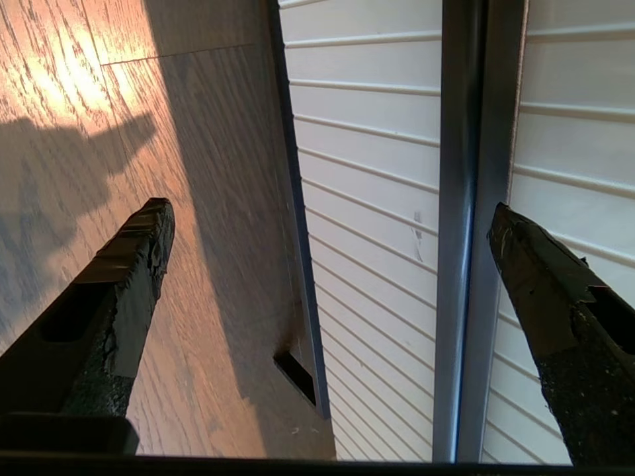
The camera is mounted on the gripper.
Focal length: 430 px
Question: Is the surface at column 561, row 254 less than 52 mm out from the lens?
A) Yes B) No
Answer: B) No

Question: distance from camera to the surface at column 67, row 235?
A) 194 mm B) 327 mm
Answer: B) 327 mm

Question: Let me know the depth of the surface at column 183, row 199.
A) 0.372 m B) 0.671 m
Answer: A) 0.372 m

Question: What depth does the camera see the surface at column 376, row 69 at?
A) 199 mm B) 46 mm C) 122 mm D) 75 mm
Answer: A) 199 mm

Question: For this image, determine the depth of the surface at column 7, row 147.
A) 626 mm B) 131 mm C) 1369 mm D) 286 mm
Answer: D) 286 mm

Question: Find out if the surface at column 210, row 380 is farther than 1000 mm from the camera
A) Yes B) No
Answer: B) No

